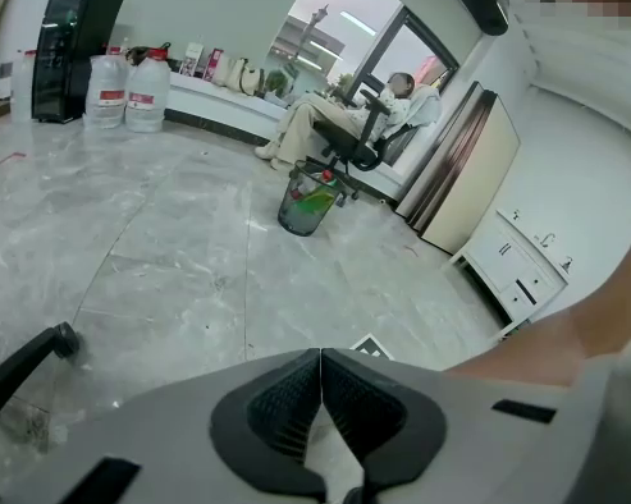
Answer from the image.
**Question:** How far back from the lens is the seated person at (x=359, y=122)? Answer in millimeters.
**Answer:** It's roughly 1263mm from the lens.

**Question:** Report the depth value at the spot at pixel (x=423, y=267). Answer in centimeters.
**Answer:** That's 140.0cm.

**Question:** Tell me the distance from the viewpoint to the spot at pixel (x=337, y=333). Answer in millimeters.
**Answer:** 585mm, roughly.

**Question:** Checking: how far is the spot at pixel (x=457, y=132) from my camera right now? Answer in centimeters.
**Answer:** 173.3cm, roughly.

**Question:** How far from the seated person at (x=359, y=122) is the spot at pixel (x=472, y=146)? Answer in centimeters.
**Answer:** Roughly 141.1cm in a straight line.

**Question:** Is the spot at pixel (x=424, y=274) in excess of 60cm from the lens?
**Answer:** Yes

